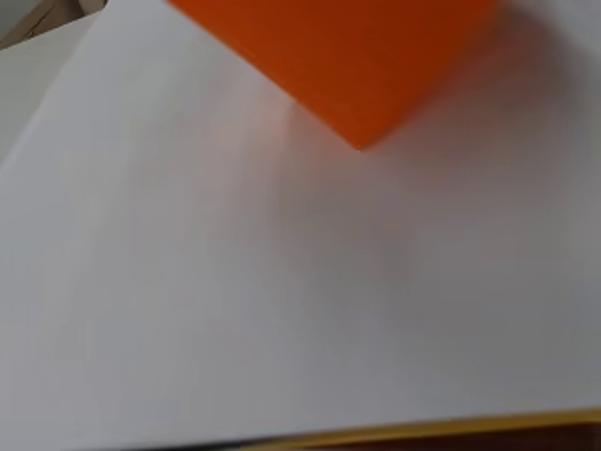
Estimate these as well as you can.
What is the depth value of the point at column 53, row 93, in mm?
Its depth is about 536 millimetres.

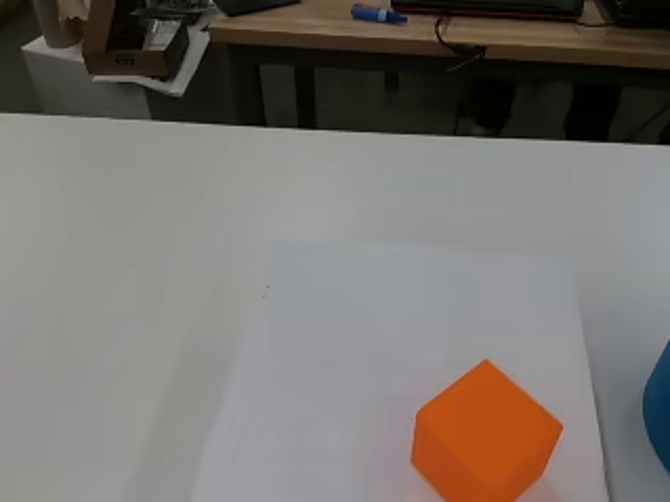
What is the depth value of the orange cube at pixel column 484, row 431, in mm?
Its depth is about 302 millimetres.

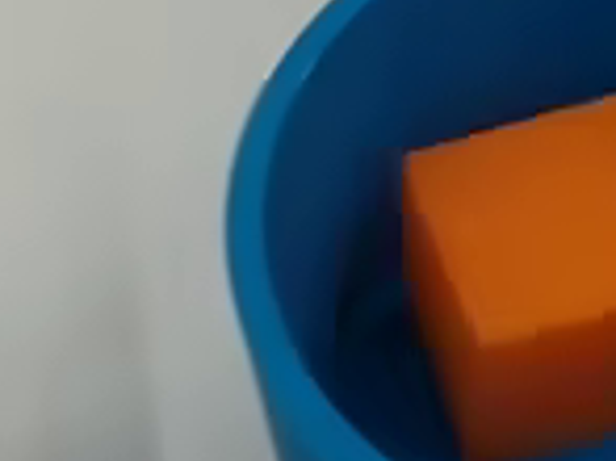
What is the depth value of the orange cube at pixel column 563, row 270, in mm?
Its depth is about 255 millimetres.

